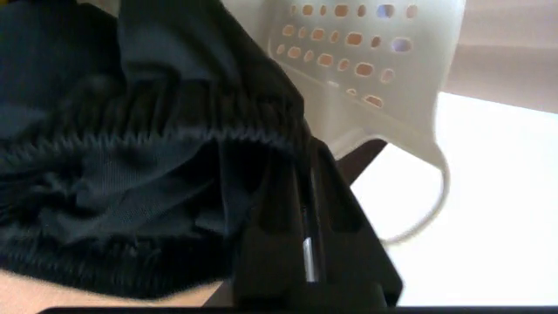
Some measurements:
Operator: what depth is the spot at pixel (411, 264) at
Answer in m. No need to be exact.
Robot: 0.51 m
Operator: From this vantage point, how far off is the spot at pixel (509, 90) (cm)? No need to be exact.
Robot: 52 cm
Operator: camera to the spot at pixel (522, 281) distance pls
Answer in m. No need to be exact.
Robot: 0.42 m
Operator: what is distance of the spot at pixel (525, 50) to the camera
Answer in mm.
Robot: 478 mm
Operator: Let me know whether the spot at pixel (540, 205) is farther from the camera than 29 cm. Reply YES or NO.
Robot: YES
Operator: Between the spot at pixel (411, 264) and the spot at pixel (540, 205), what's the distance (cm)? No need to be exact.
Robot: 22 cm
